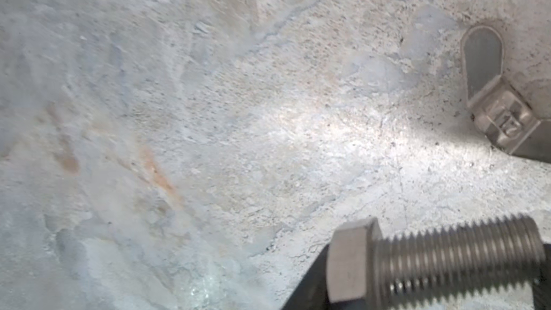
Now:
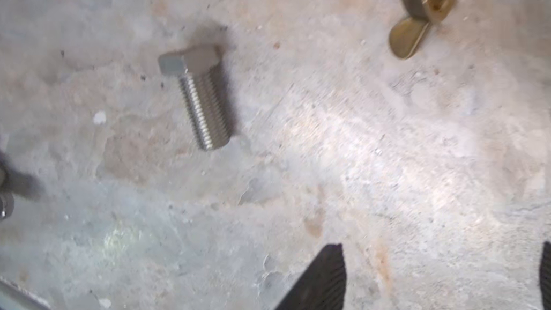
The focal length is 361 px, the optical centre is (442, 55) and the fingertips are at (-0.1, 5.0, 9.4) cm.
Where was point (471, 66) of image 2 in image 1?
out of view
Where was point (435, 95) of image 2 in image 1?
out of view
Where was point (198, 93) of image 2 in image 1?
out of view
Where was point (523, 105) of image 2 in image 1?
out of view
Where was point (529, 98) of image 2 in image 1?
out of view
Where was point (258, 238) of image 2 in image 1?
[25, 199]
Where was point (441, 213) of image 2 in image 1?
[185, 83]
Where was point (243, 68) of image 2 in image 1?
out of view
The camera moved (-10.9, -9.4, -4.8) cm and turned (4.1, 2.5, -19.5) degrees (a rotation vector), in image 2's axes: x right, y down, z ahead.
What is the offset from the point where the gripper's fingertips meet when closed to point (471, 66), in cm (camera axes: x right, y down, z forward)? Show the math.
Match in image 1: out of view, so can't triangulate
Depth: about 17.9 cm
Right of the camera = (x - centre x) * depth / focal length = (471 - 442) * 17.9 / 361 = 1.4 cm
Down from the camera = (y - centre y) * depth / focal length = (66 - 55) * 17.9 / 361 = 0.5 cm
Offset = (right, down, depth) - fingertips = (1.4, 0.5, 17.9) - (-0.1, 5.0, 9.4) = (1.5, -4.5, 8.5) cm
Would the fingertips close on that exact spot? no
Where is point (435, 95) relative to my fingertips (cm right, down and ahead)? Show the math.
Match in image 1: out of view, so can't triangulate
Depth: about 18.3 cm
Right of the camera = (x - centre x) * depth / focal length = (435 - 442) * 18.3 / 361 = -0.4 cm
Down from the camera = (y - centre y) * depth / focal length = (95 - 55) * 18.3 / 361 = 2.0 cm
Offset = (right, down, depth) - fingertips = (-0.4, 2.0, 18.3) - (-0.1, 5.0, 9.4) = (-0.3, -3.0, 8.9) cm
Would the fingertips close on that exact spot? no
